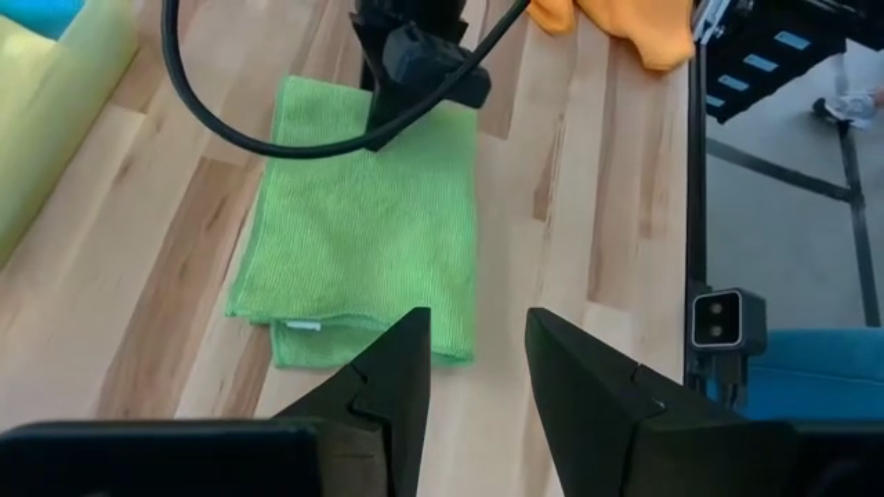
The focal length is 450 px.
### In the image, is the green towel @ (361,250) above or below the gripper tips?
In the image, the green towel @ (361,250) is above the gripper tips.

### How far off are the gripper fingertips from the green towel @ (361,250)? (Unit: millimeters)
It measures 214 mm.

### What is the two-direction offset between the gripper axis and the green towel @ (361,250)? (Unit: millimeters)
It's 69 mm to the left and 49 mm down in the gripper's frame.

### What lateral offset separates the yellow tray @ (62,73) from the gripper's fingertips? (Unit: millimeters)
It's 236 mm to the left.

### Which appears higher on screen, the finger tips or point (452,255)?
Point (452,255) is higher in the picture.

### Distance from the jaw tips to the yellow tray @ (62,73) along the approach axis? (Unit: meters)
Approx. 0.183 m.

